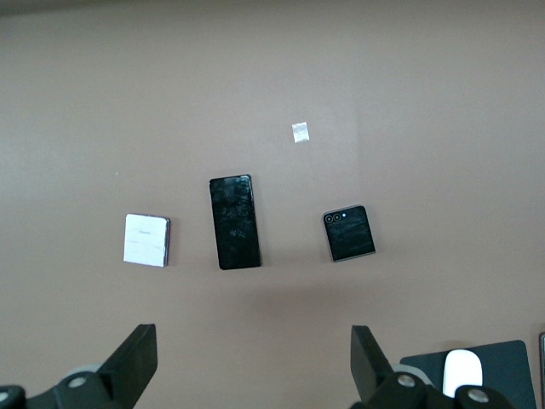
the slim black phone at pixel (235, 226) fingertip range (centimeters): 40.2
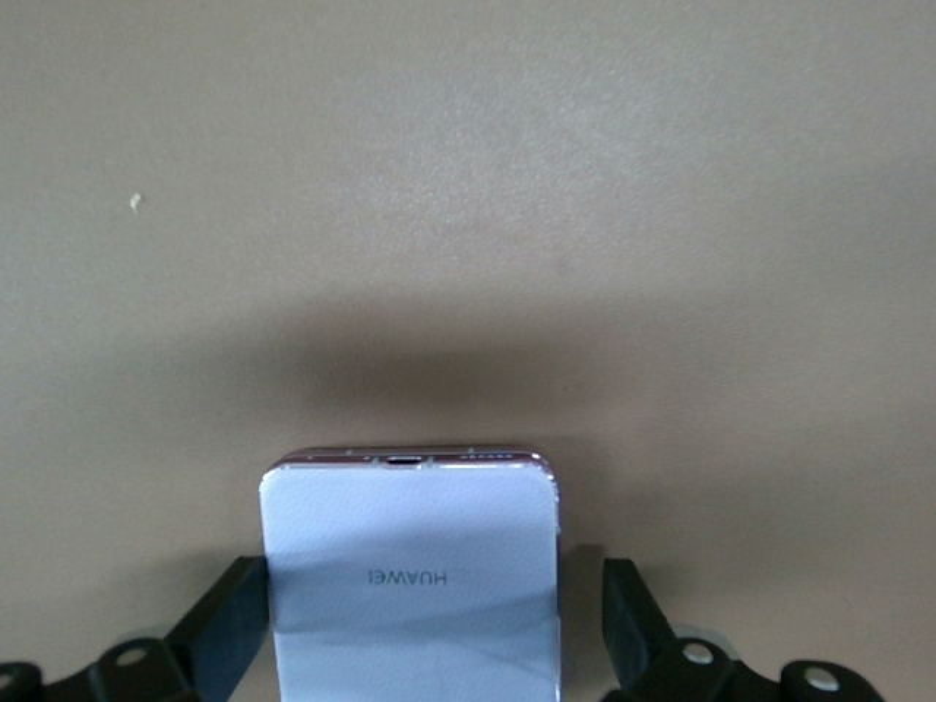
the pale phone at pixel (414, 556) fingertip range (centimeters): 2.8
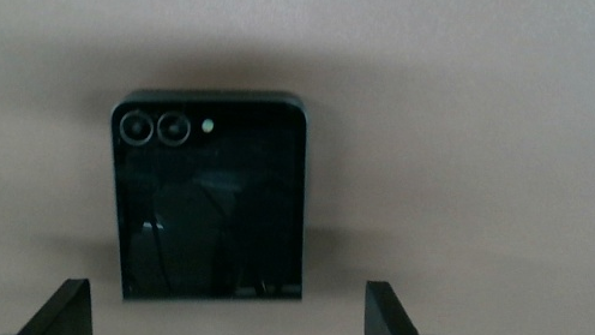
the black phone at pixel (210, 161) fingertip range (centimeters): 4.7
